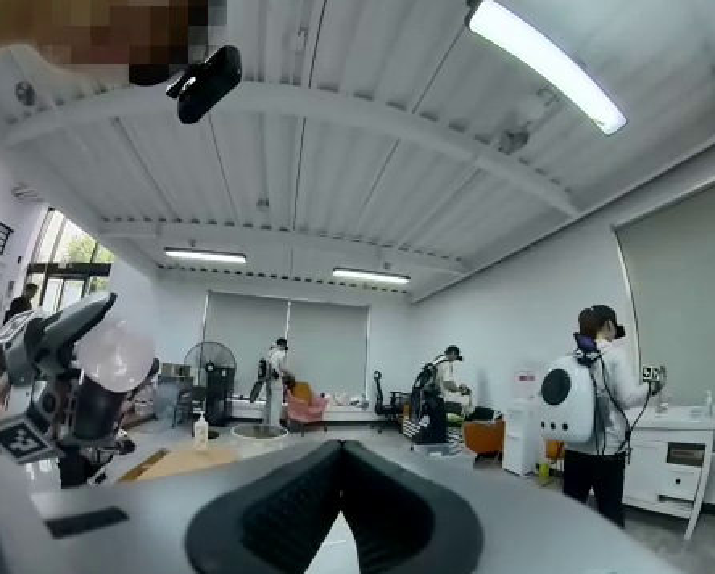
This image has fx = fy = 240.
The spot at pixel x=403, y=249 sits 346.8 centimetres from the camera.
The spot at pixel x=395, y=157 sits 197.8 centimetres from the camera.
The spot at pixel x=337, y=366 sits 467.6 centimetres from the camera.
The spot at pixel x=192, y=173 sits 202.6 centimetres from the camera.
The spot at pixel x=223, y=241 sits 293.8 centimetres from the camera.
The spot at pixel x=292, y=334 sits 467.2 centimetres from the camera.
